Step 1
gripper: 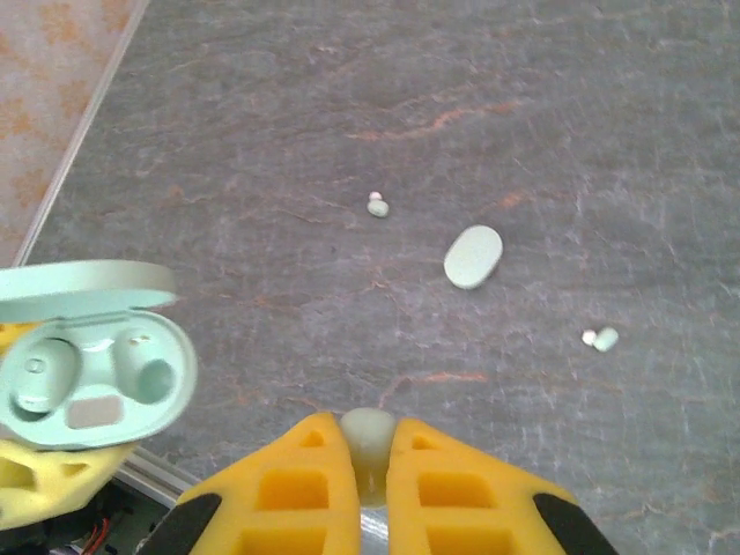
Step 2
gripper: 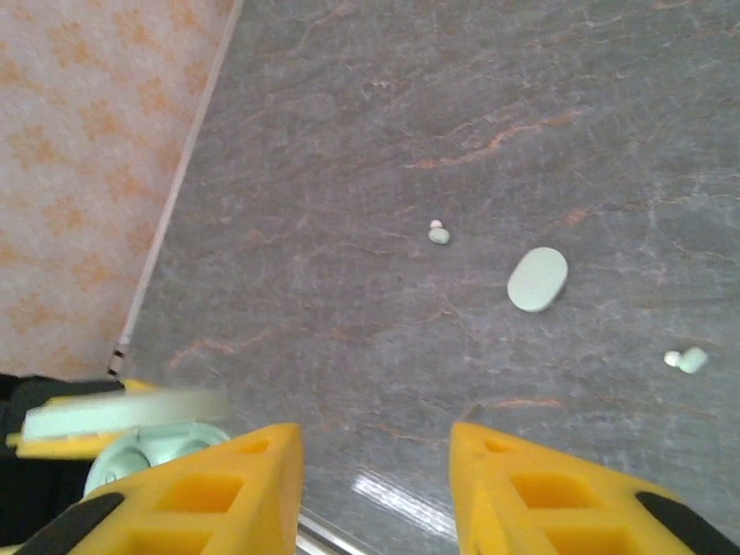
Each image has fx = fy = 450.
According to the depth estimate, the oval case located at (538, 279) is 39.5 centimetres from the camera.
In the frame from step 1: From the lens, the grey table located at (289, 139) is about 50.8 centimetres away.
